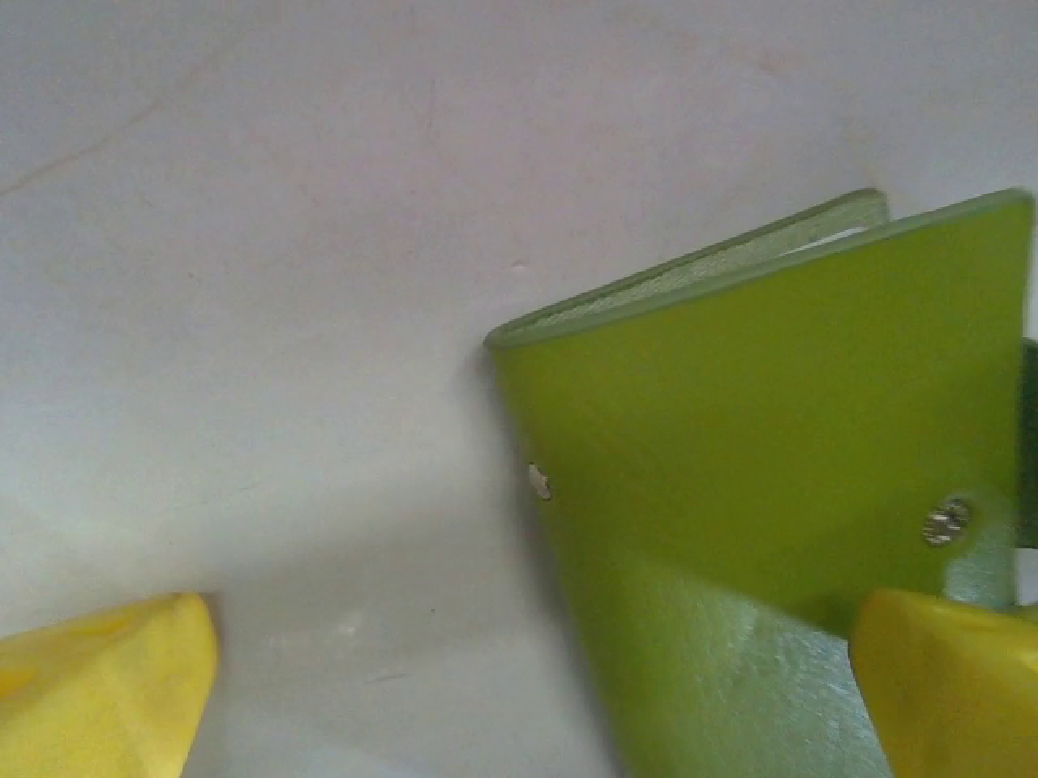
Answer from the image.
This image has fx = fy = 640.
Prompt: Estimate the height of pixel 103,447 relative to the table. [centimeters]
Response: 0.0cm.

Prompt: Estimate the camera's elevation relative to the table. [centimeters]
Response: 9.7cm.

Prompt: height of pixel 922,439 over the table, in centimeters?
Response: 1.7cm.

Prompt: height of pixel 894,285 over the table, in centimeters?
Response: 1.8cm.

